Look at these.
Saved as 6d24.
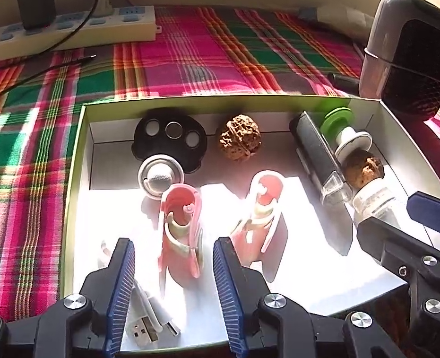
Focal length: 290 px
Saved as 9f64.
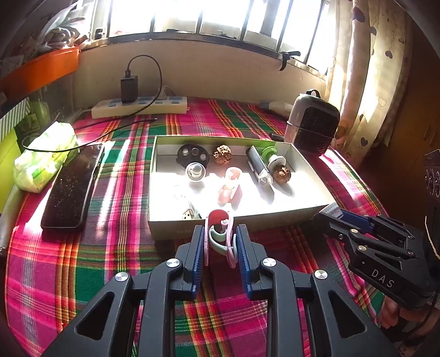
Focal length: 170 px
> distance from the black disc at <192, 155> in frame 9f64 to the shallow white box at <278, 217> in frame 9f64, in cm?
14.2 cm.
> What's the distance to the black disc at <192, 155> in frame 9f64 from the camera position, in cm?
23.8 cm.
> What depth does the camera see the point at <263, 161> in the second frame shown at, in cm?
25.9 cm.
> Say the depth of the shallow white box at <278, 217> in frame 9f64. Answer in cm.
17.6 cm.
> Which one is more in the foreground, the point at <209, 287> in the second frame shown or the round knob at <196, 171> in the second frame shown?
The point at <209, 287> in the second frame shown.
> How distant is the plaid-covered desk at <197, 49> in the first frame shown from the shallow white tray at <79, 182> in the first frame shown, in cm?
23.4 cm.
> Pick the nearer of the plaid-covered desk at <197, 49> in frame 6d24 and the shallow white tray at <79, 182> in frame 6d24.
The shallow white tray.
